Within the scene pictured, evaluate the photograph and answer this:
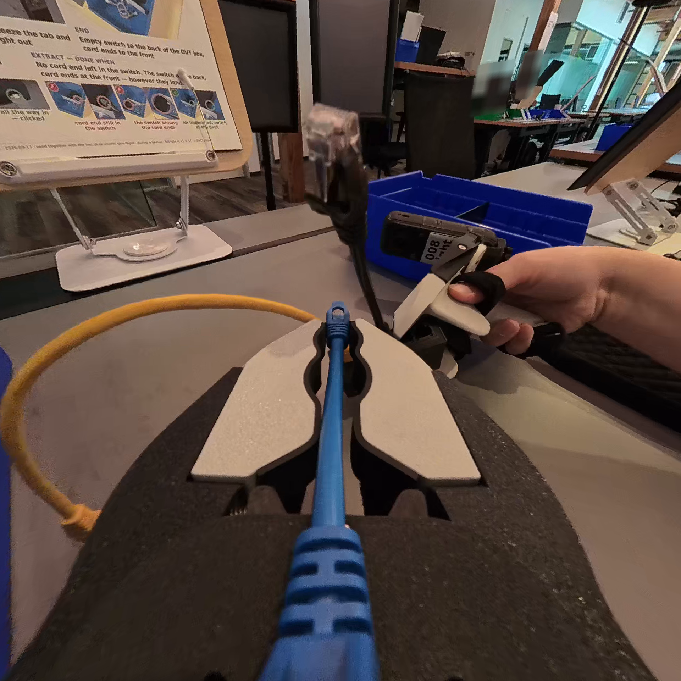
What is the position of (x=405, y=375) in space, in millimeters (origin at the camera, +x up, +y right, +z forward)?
(-11, 21, 93)

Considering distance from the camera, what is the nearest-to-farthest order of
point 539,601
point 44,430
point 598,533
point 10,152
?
point 539,601 < point 598,533 < point 44,430 < point 10,152

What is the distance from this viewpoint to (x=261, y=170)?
13.499 feet

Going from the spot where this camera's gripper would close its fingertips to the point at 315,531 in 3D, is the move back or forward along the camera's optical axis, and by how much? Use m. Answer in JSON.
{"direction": "back", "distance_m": 0.095}

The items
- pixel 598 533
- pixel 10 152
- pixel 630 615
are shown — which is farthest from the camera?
pixel 10 152

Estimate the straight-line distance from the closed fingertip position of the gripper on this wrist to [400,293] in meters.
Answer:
0.271

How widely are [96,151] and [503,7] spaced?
7754mm

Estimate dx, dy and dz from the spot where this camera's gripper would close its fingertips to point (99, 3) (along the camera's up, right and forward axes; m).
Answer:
(0.333, -0.243, 0.145)

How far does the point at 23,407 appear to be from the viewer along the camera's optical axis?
0.235m

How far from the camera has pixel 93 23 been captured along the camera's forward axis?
0.289m

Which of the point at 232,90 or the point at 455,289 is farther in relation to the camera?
the point at 232,90

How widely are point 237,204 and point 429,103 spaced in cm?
244.0

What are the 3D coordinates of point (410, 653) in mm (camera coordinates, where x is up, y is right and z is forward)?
(-42, 9, 38)

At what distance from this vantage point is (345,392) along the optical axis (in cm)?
24.0

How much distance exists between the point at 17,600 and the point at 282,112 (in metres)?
1.235

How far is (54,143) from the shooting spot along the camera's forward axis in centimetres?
28.7

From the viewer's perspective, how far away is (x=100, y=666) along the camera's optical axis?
3.7 centimetres

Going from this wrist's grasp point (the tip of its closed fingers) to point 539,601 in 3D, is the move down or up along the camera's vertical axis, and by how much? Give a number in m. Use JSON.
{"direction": "down", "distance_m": 0.047}

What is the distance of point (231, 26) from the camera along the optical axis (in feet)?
2.586

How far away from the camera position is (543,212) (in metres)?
0.436

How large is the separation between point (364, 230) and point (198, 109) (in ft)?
1.289

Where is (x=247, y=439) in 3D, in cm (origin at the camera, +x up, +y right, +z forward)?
(-2.5, -2.3, 7.1)

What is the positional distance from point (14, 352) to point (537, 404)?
0.502 metres

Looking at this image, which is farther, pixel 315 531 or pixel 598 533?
pixel 598 533

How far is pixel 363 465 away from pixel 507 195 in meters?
0.525

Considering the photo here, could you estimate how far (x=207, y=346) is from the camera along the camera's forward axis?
29.8 cm

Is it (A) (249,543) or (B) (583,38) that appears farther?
(B) (583,38)
